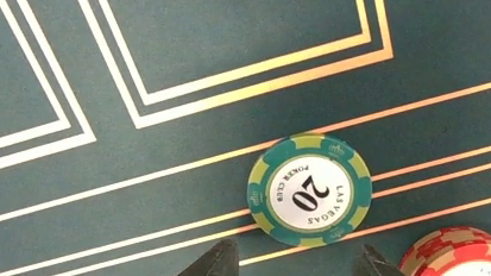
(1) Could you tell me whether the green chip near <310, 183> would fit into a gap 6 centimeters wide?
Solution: Yes.
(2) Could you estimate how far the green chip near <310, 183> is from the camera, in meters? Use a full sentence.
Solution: Along the camera's viewing axis, the green chip near <310, 183> is 0.147 meters out.
